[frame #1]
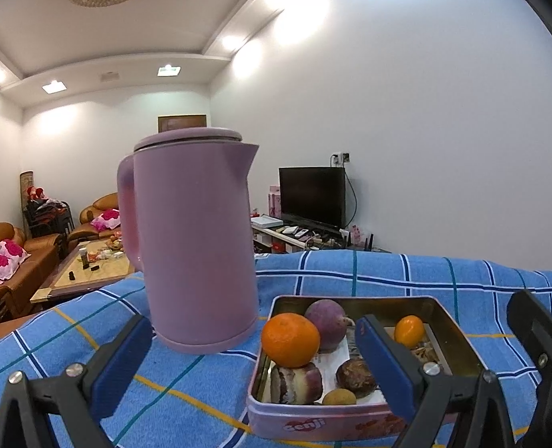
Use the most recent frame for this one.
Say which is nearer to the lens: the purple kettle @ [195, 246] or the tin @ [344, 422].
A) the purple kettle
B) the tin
B
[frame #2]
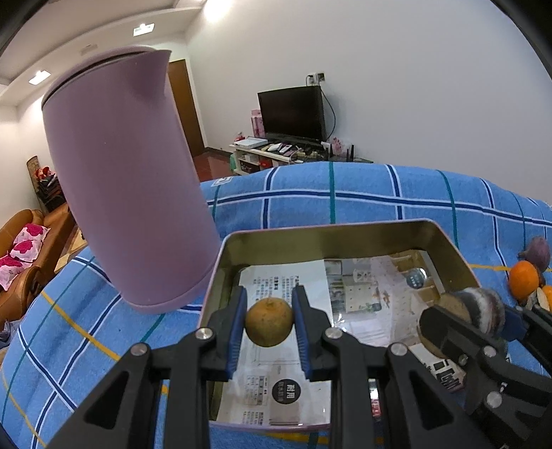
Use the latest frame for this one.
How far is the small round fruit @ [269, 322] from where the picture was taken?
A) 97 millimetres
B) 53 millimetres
A
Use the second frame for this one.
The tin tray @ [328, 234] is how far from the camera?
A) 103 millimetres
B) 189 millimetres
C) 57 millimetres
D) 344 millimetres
B
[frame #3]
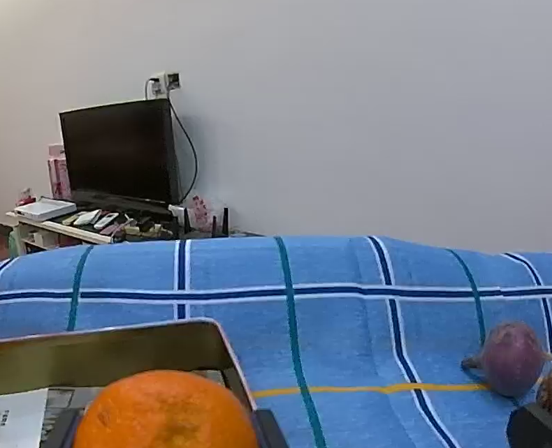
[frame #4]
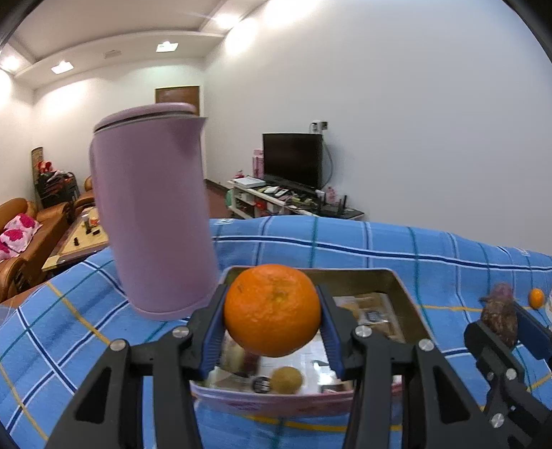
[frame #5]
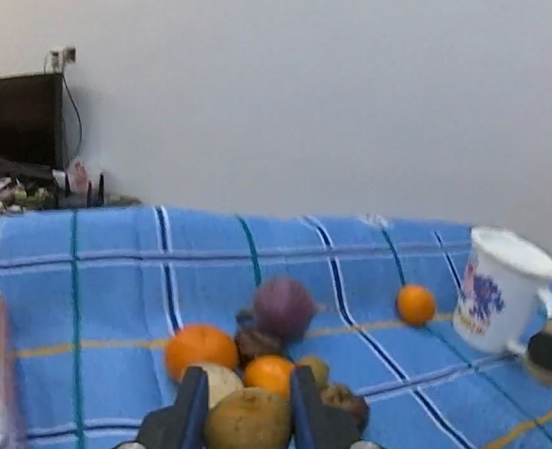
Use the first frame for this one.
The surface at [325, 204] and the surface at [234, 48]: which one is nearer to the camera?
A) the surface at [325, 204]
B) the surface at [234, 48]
A
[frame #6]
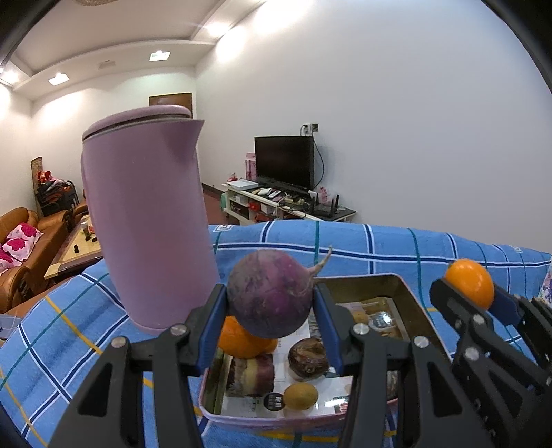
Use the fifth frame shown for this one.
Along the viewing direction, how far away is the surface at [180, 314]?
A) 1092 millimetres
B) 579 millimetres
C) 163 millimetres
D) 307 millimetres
D
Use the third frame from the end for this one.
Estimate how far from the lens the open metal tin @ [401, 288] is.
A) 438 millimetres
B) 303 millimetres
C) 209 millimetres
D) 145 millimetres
C
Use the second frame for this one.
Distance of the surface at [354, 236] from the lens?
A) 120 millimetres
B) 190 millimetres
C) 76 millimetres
B
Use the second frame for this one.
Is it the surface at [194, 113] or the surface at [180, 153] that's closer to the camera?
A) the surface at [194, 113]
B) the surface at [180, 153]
B
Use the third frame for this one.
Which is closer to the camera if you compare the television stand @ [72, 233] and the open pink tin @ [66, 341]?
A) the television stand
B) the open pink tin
B
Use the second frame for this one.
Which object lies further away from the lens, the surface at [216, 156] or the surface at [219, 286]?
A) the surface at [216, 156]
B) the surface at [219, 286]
A
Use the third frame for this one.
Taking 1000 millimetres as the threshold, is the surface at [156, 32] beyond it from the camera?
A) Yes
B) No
A
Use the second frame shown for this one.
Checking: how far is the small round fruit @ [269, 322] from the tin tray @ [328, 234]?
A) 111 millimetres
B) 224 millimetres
A
